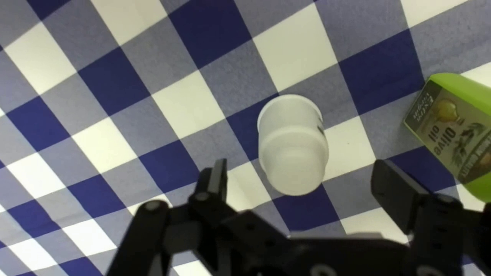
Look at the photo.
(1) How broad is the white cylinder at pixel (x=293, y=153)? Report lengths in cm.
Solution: around 4cm
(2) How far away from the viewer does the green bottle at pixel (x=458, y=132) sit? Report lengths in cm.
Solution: around 14cm
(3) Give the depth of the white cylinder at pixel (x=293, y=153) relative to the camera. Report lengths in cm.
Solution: around 15cm
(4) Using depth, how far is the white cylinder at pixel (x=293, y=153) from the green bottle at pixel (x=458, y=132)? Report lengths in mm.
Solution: around 79mm
